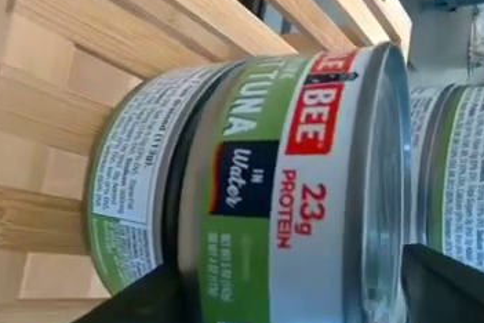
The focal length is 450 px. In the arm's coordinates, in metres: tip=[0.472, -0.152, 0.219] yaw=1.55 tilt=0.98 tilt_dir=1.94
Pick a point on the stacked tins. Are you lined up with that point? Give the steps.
Stacked tins: pixel (270, 222)
Going straight down, the gripper lands at: (131, 244)
Gap right in the image ≈ -0.024 m, after correcting for the viewing angle (in raw pixels, the point is right of the landing spot)
Gap up in the image ≈ 0.013 m
Image right, in the arm's axes = (cos(yaw), sin(yaw)) = (cos(1.55), sin(1.55)) = (0.021, 1.000)
Image up, in the arm's axes = (-sin(yaw), cos(yaw)) = (-1.000, 0.021)
Move = gap right * image right + gap up * image up = -0.024 * (0.021, 1.000) + 0.013 * (-1.000, 0.021) = (-0.014, -0.024) m
Goal = tip + move = (0.472, -0.152) + (-0.014, -0.024) = (0.458, -0.176) m
Length of the move = sqrt((-0.014)^2 + (-0.024)^2) = 0.028 m
Lined up (within 0.02 m)? 0.028 >= 0.02, so no
